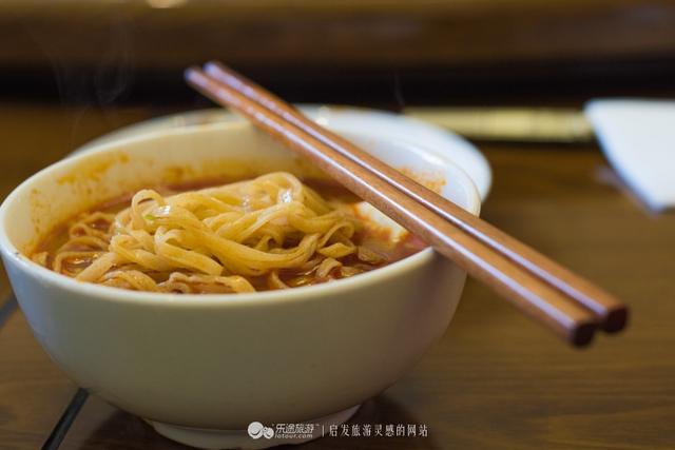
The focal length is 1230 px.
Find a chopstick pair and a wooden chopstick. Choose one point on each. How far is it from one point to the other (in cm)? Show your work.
Chopstick pair: pixel (426, 214), depth ≈ 41.4 cm
Wooden chopstick: pixel (417, 219), depth ≈ 41.2 cm
Difference across the image ≈ 0.4 cm
Depth difference = 41.4 − 41.2 = 0.2 cm
Straight-line distance = √(difference across the image² + depth difference²) = √(0.4² + 0.2²) = 0.4 cm
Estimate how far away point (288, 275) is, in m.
0.457
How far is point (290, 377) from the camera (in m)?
0.406
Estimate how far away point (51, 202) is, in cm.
49.3
